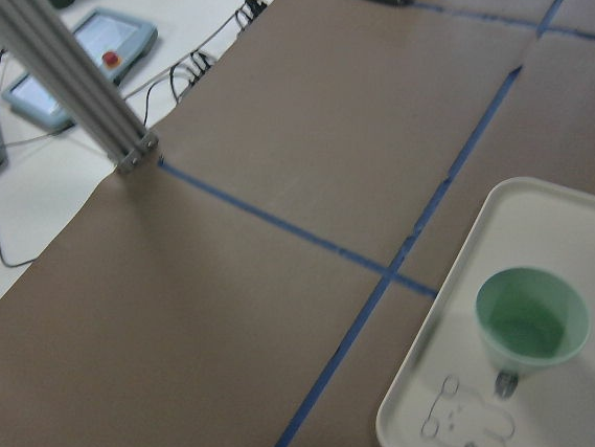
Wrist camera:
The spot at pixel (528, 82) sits 60.9 cm from the camera.
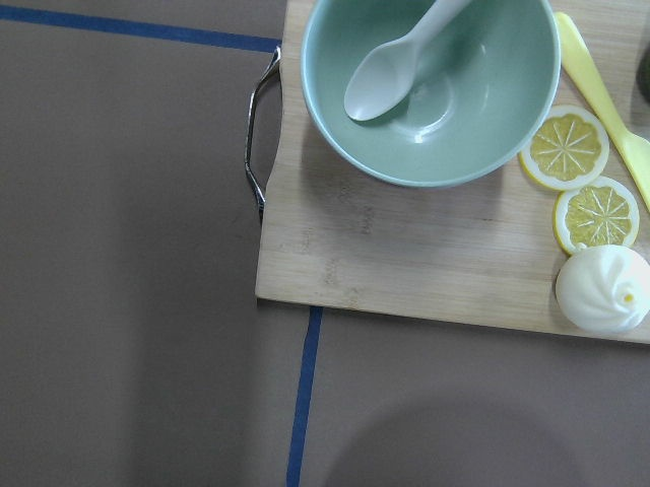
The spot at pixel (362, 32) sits 28.6 cm from the camera.
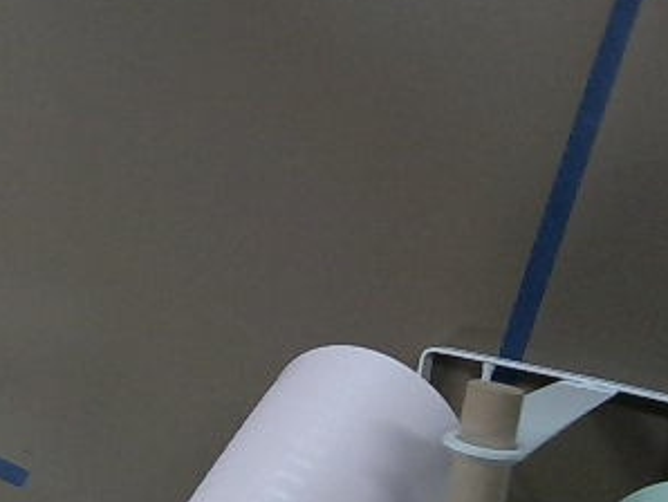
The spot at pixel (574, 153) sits 41.6 cm from the camera.
